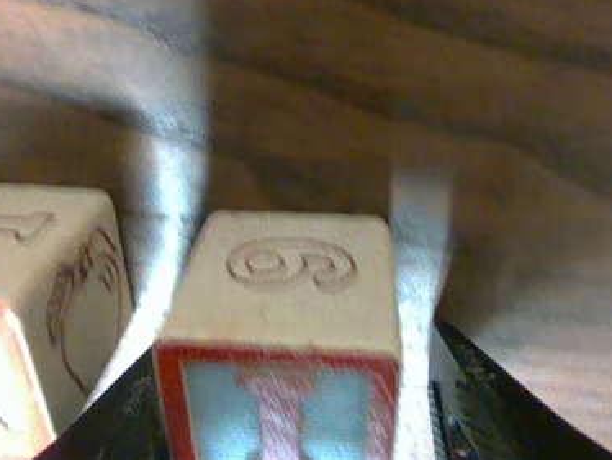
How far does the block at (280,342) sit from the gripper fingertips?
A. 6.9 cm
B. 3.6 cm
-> B
